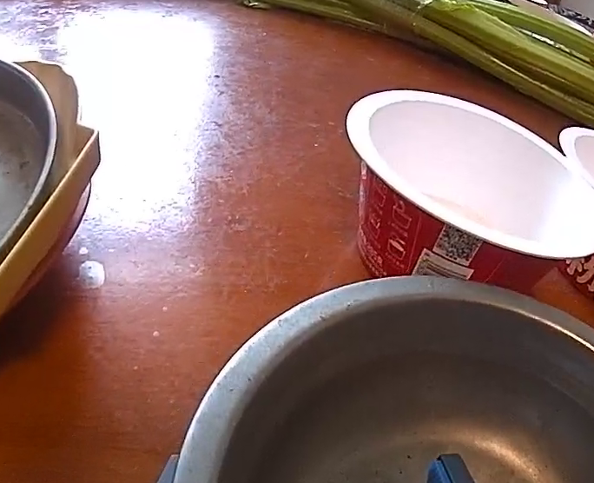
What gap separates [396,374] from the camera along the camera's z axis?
0.140 metres

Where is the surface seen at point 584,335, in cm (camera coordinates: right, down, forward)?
(8.3, 2.5, 13.7)

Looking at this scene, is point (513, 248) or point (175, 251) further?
point (175, 251)

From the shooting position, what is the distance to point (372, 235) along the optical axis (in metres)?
0.196

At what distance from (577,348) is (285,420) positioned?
0.280 ft

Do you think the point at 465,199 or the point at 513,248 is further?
the point at 465,199

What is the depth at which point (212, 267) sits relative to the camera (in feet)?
0.641

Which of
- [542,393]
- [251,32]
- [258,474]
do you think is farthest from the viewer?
[251,32]

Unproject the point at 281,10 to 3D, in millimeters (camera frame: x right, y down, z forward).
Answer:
(-16, -216, 464)

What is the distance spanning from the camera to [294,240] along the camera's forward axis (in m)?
0.216

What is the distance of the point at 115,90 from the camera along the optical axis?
292 millimetres

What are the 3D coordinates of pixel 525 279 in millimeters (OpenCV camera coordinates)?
(78, 11, 171)

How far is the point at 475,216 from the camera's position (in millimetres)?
245

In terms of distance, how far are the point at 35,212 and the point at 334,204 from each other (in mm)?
136

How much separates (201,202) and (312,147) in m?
0.079

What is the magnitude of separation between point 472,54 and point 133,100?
0.289 metres

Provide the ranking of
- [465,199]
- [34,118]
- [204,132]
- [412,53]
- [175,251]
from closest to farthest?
[34,118]
[175,251]
[465,199]
[204,132]
[412,53]

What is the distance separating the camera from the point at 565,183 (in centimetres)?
20.7

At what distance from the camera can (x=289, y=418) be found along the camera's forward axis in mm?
124

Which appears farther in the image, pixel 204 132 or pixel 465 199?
pixel 204 132

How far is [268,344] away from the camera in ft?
0.394

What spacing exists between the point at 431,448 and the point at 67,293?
0.130 m

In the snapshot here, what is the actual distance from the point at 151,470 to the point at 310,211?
134 mm
